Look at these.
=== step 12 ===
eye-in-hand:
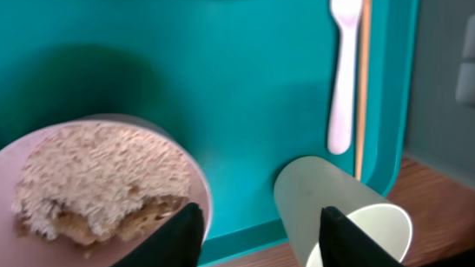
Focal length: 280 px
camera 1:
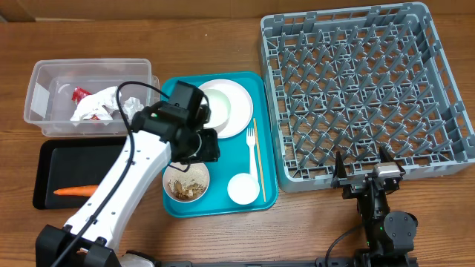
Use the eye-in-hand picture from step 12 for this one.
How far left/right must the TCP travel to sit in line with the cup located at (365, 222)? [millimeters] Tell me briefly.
Best guess: 72 millimeters right.
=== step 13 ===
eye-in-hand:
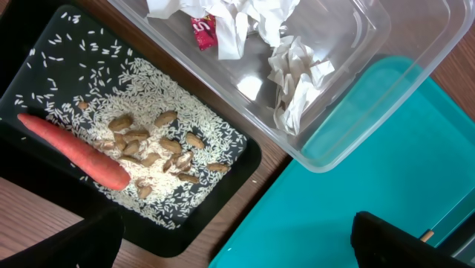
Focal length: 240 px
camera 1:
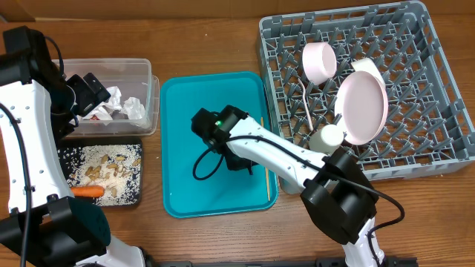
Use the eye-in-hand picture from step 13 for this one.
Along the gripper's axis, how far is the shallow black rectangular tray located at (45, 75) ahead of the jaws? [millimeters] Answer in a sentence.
The shallow black rectangular tray located at (45, 75) is 182 millimeters ahead.
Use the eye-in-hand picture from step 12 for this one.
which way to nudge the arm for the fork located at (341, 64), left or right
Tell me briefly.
Should be right.
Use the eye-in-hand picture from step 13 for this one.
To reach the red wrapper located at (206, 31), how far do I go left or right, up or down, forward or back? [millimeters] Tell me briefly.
Approximately 30 millimeters left, 59 millimeters up and 175 millimeters forward.
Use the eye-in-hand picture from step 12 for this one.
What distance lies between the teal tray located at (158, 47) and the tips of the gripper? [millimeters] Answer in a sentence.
The fingertips are 130 millimeters from the teal tray located at (158, 47).
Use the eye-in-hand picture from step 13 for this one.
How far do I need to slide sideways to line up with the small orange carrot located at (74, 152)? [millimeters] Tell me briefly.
Probably 179 millimeters left.
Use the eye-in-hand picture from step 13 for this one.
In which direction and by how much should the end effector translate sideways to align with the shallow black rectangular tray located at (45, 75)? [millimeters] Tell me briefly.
About 204 millimeters left, I think.
